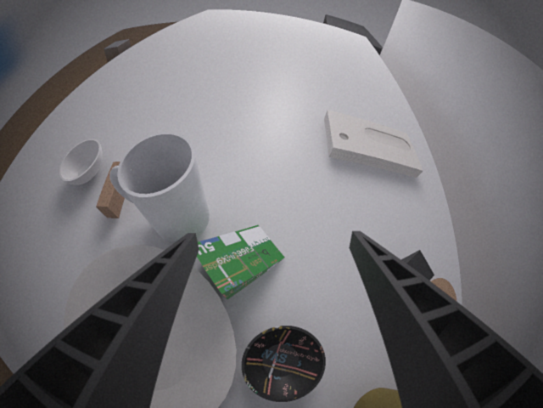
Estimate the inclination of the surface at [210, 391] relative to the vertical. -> approx. 65°
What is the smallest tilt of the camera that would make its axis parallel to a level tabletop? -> approx. 59°
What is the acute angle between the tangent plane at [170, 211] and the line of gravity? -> approx. 0°
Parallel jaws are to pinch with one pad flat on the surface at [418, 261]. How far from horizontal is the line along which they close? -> approx. 90°
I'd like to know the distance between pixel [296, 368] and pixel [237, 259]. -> approx. 5.5 inches
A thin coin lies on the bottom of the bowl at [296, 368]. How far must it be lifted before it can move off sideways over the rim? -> approx. 1.0 inches
